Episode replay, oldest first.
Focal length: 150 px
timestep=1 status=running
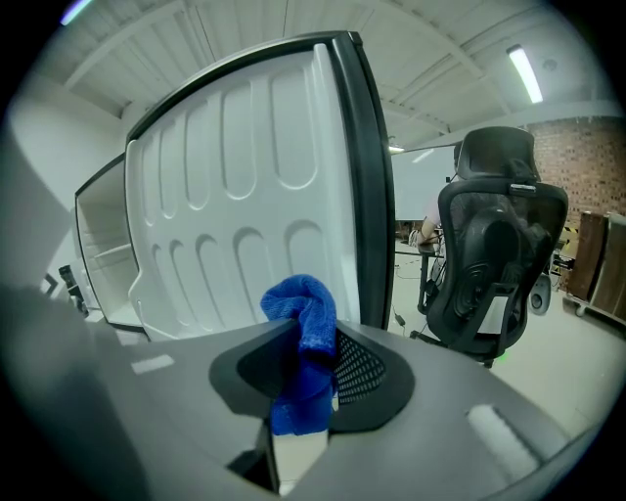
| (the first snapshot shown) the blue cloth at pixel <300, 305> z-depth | 8.7 cm |
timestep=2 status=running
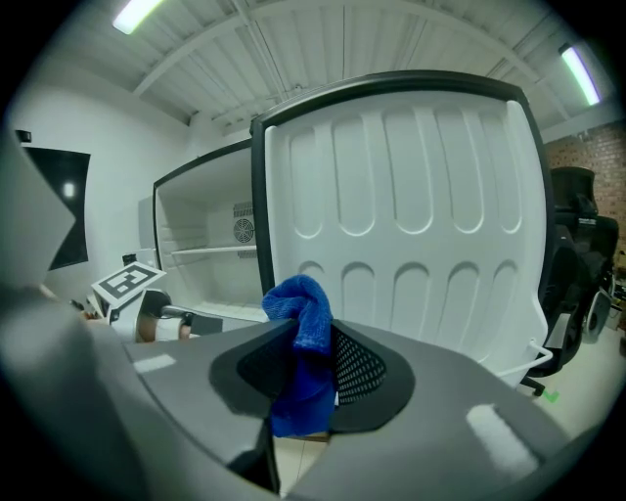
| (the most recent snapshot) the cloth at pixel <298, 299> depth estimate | 9.2 cm |
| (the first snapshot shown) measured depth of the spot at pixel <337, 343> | 7.2 cm |
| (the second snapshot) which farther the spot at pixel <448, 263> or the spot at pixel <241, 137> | The spot at pixel <241, 137> |
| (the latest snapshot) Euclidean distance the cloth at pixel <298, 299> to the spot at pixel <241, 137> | 316.2 cm |
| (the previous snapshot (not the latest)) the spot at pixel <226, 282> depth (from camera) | 16.4 cm |
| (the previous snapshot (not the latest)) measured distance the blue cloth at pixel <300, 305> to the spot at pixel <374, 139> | 14.0 cm |
